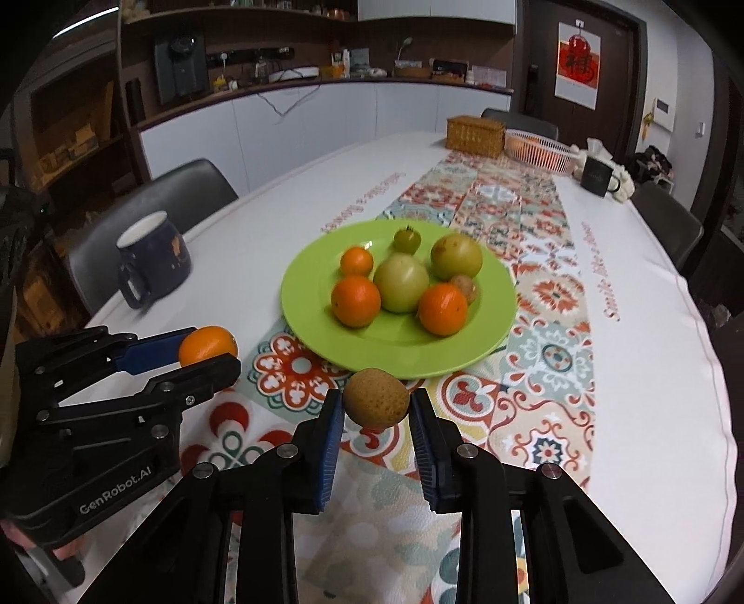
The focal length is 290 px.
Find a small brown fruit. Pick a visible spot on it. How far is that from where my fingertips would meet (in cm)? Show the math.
Where the fingertips would meet: at (378, 398), depth ~ 12.9 cm
Small brown fruit: at (375, 397), depth ~ 11.1 cm
Forward = object depth - fingertip depth = 11.1 - 12.9 = -1.8 cm
Right of the fingertips ~ -0.2 cm
Down from the fingertips ~ -0.6 cm
Distance = sqrt(forward**2 + right**2 + down**2) = sqrt((-1.8)**2 + (-0.2)**2 + (-0.6)**2) = 1.9 cm
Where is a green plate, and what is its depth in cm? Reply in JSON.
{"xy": [307, 321], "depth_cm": 22.7}
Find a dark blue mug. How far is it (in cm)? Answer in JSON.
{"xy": [151, 260], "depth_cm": 24.7}
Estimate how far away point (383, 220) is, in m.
0.332
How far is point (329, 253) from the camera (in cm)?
29.8
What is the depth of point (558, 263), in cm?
31.5
